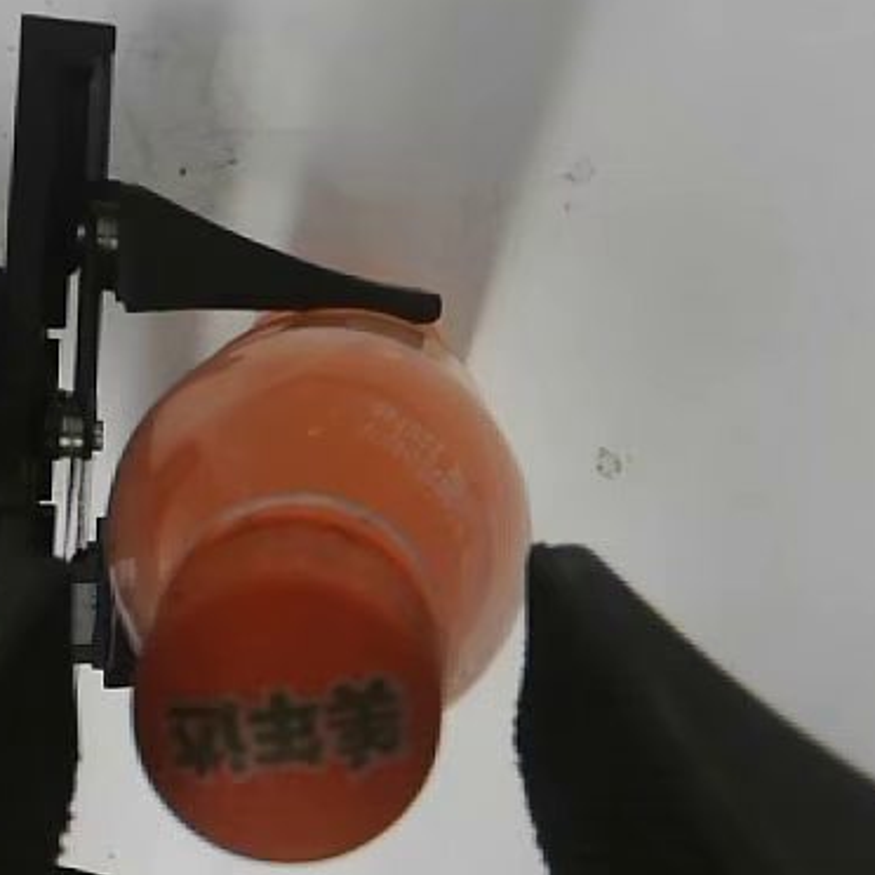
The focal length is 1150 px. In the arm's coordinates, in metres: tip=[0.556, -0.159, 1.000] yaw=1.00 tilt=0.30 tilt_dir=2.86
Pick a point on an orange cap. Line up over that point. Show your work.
Orange cap: at (290, 713)
Where the gripper would land: (302, 644)
Gap right in the picture ≈ 0.001 m
Gap up in the picture ≈ 0.002 m
Picture right, in the arm's axes = (cos(yaw), sin(yaw)) = (cos(1.00), sin(1.00)) = (0.540, 0.841)
Picture up, in the arm's axes = (-sin(yaw), cos(yaw)) = (-0.841, 0.540)
Move = gap right · picture right + gap up · picture up = 0.001 · (0.540, 0.841) + 0.002 · (-0.841, 0.540) = (-0.001, 0.002) m
New position = tip + move = (0.556, -0.159) + (-0.001, 0.002) = (0.555, -0.157) m
Length of the move = √((-0.001)² + 0.002²) = 0.002 m
Lined up before moving (within 0.02 m)? 0.002 < 0.02, so yes
